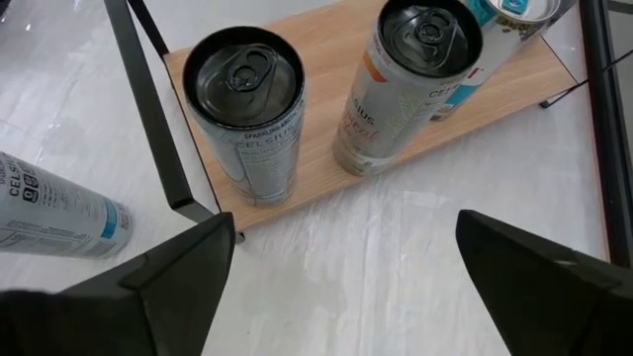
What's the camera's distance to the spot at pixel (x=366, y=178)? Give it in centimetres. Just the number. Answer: 30.5
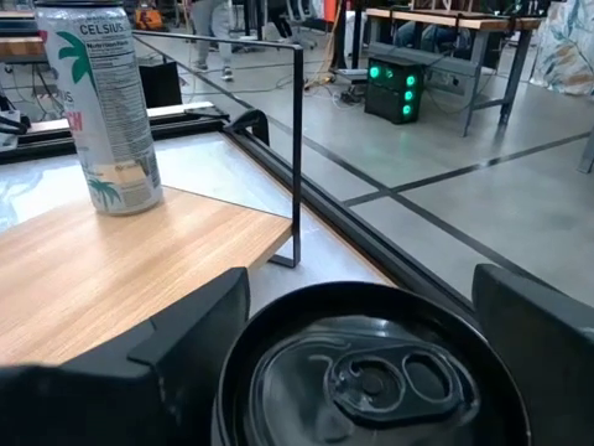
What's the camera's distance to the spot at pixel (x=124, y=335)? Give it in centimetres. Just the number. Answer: 7.0
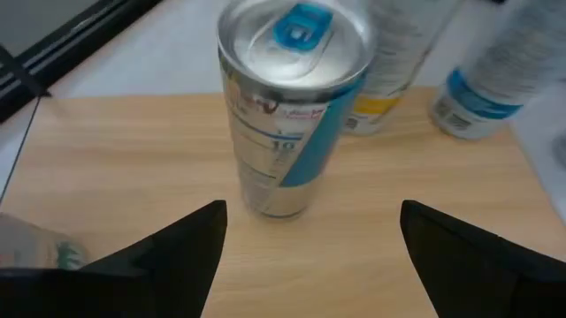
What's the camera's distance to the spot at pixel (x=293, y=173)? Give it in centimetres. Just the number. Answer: 13.3
